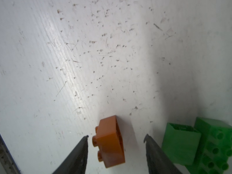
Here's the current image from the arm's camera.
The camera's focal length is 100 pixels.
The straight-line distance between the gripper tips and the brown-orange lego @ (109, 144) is 0.3 inches.
